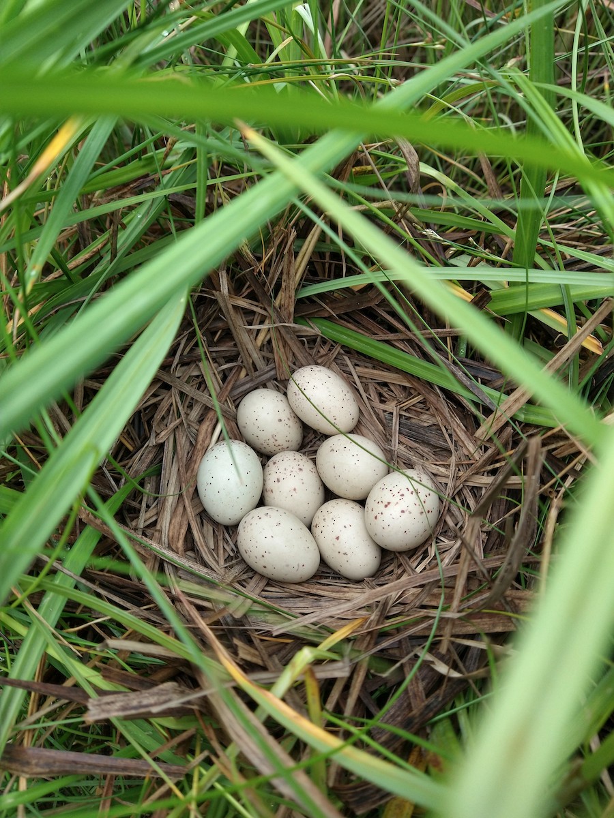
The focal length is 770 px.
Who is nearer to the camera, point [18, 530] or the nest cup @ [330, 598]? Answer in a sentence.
Point [18, 530] sits closer.
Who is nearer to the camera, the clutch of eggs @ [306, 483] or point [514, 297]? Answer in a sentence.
Point [514, 297] sits closer.
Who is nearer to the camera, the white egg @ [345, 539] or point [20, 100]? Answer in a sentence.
Point [20, 100] sits closer.
